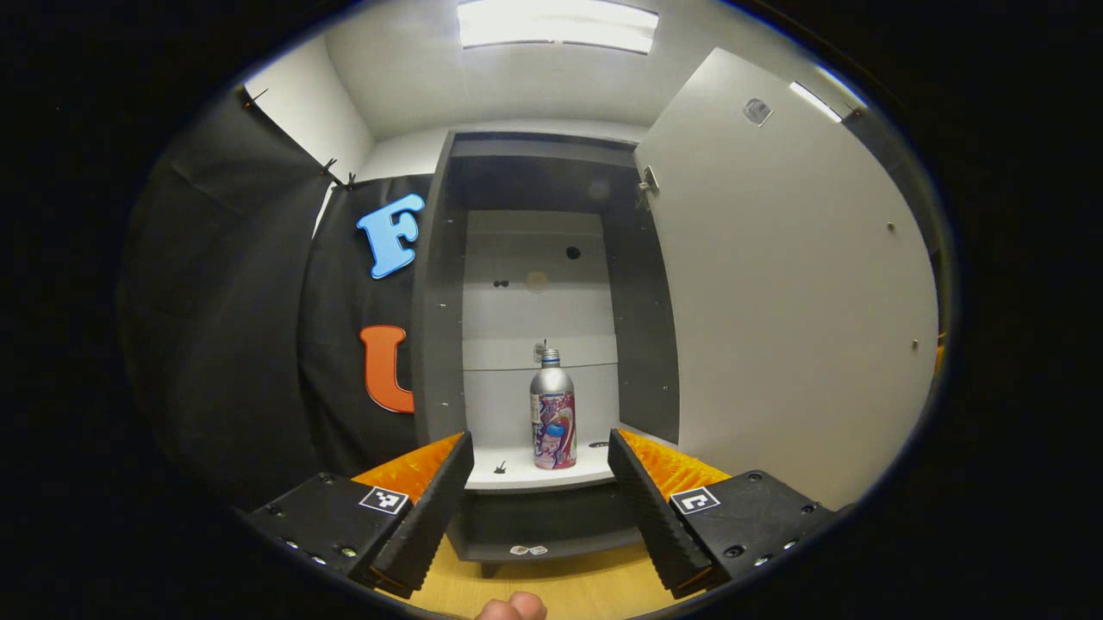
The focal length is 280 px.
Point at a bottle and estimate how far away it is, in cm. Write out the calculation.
Position in the image: (549, 388)
Endpoints: (531, 409), (574, 407)
Size in pixels = √((574 - 531)² + (409 - 407)²) = 43 px
Real size ≈ 5.6 cm
Depth = focal length · real size / size in pixels = 280 · 5.6 / 43 = 36.5 cm
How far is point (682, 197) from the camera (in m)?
0.319
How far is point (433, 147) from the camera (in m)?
1.441
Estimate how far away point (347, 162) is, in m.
1.163
